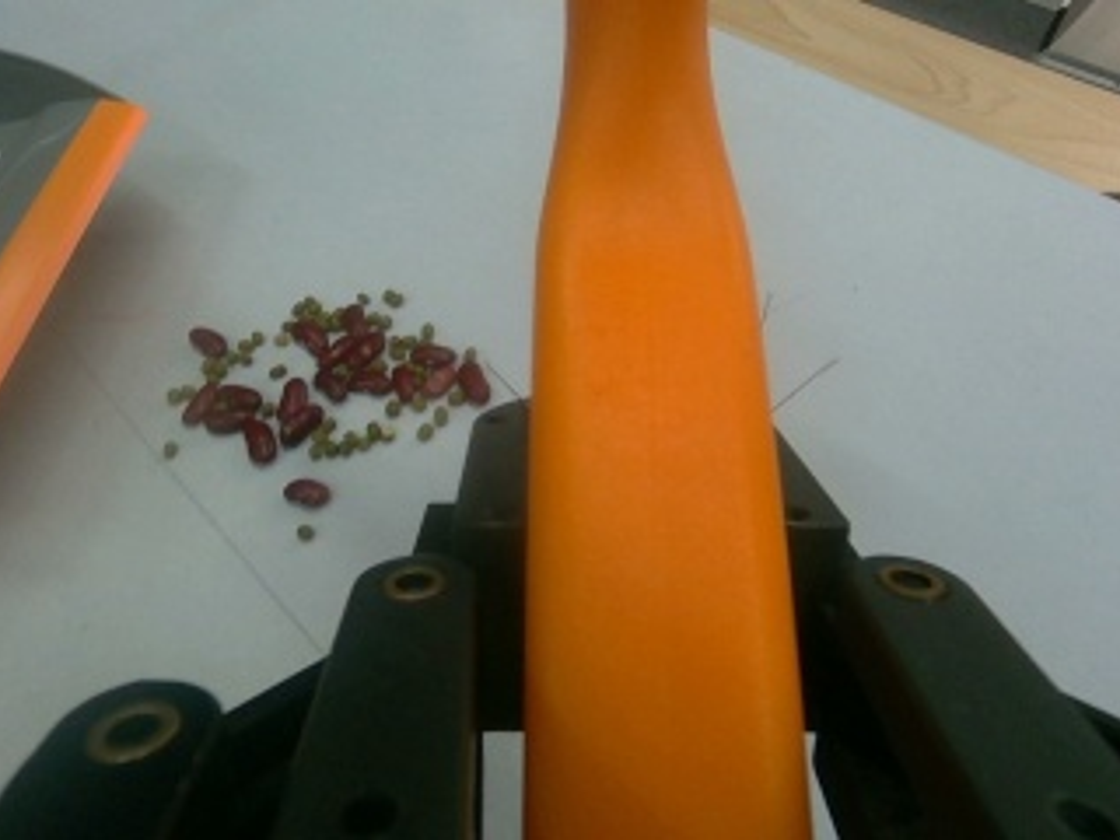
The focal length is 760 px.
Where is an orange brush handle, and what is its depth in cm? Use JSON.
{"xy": [659, 684], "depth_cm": 6.5}
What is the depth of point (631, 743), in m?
0.063
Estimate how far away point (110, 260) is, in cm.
28.4
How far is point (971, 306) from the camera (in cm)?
25.2
